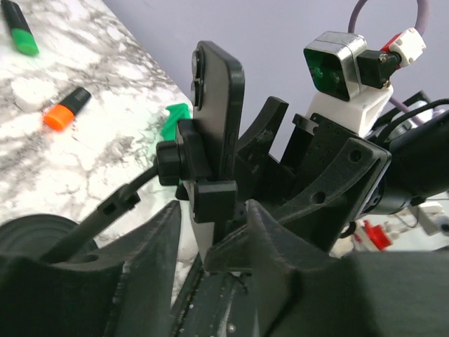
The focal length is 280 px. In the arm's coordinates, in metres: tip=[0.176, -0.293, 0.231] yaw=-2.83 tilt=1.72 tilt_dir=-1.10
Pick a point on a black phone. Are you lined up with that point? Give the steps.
Black phone: at (219, 75)
Spot straight below the gripper: (214, 206)
Error right in the picture ≈ -0.043 m
Error up in the picture ≈ 0.022 m
Picture right, in the arm's axes = (cos(yaw), sin(yaw)) = (cos(-2.83), sin(-2.83)) = (-0.952, -0.307)
Picture up, in the arm's axes = (-sin(yaw), cos(yaw)) = (0.307, -0.952)
Move = error right × picture right + error up × picture up = -0.043 × (-0.952, -0.307) + 0.022 × (0.307, -0.952) = (0.048, -0.008) m
New position = tip + move = (0.176, -0.293) + (0.048, -0.008) = (0.224, -0.301) m
Distance to move = √(0.048² + (-0.008)²) = 0.049 m
Lined up (within 0.02 m)? 0.049 ≥ 0.02, so no
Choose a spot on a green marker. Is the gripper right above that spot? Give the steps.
Green marker: at (21, 31)
Spot straight below the gripper: (214, 206)
Error right in the picture ≈ -0.225 m
Error up in the picture ≈ 0.331 m
Picture right, in the arm's axes = (cos(yaw), sin(yaw)) = (cos(-2.83), sin(-2.83)) = (-0.952, -0.307)
Picture up, in the arm's axes = (-sin(yaw), cos(yaw)) = (0.307, -0.952)
Move = error right × picture right + error up × picture up = -0.225 × (-0.952, -0.307) + 0.331 × (0.307, -0.952) = (0.316, -0.246) m
New position = tip + move = (0.176, -0.293) + (0.316, -0.246) = (0.492, -0.539) m
Distance to move = √(0.316² + (-0.246)²) = 0.400 m
Lined up (within 0.02 m)? 0.400 ≥ 0.02, so no
